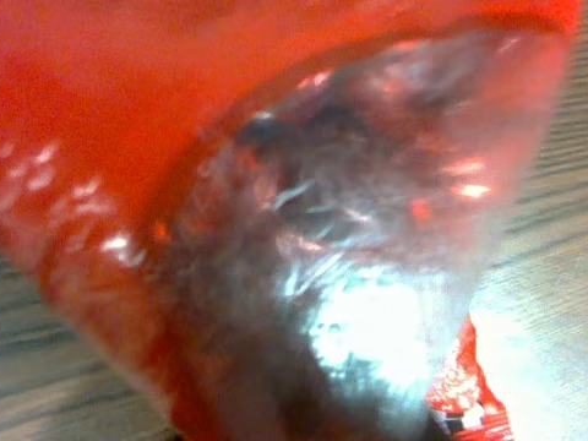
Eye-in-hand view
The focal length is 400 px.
Prompt: What is the depth value of the point at (294, 94)? A rough figure will do.
Response: about 95 millimeters

Prompt: What is the depth value of the point at (298, 299)? A rough figure will do.
Response: about 101 millimeters

Prompt: What is the depth value of the point at (348, 93)? A rough figure will do.
Response: about 99 millimeters

Prompt: What is the depth value of the point at (93, 223)? A rough figure will do.
Response: about 88 millimeters

Prompt: What is the depth value of the point at (532, 339)? A rough figure will do.
Response: about 145 millimeters

Prompt: What is the depth value of the point at (485, 359)? A rough figure will do.
Response: about 140 millimeters

Prompt: Distance, the point at (298, 299) to the point at (348, 93)? A rough figure will do.
Response: about 53 millimeters

Prompt: Measure how far the point at (485, 359) and the point at (532, 339) are from each other. A rough figure will do.
Response: about 22 millimeters

